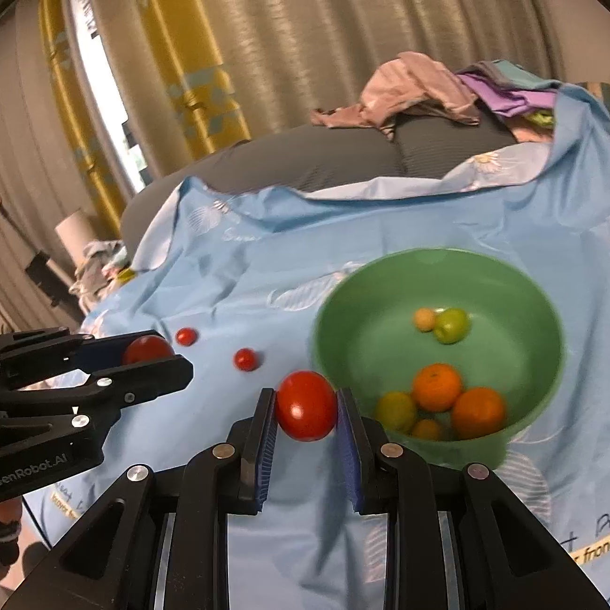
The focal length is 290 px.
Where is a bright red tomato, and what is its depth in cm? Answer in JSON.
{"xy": [307, 405], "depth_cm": 10.6}
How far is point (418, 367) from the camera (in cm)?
26.0
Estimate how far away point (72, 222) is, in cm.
87.3
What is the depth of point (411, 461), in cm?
7.0
